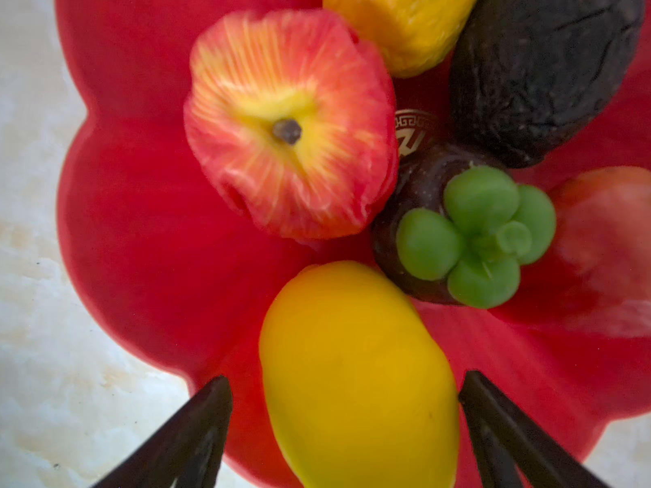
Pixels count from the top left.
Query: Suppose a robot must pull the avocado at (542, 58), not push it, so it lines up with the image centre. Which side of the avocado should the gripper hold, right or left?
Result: Left
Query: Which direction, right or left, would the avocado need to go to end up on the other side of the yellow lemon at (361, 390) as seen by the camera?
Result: Left
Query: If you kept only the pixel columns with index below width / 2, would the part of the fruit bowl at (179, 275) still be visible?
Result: Yes
